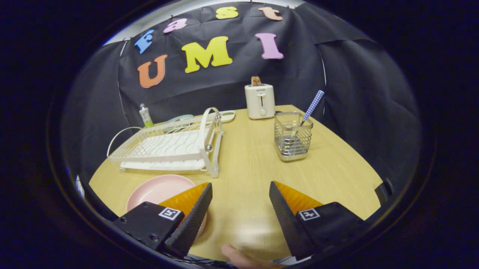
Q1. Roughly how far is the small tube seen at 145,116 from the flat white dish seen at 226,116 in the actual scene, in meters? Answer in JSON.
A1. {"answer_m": 0.483}

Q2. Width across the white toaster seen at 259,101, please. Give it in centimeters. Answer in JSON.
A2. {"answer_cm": 11.9}

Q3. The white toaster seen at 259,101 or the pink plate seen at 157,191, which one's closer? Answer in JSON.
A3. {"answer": "pink plate"}

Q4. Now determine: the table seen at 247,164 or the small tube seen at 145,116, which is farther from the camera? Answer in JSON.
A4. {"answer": "small tube"}

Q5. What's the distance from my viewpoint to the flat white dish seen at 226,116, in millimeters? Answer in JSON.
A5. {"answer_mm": 597}

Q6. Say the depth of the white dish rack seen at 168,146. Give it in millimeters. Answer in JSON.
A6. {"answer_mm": 378}

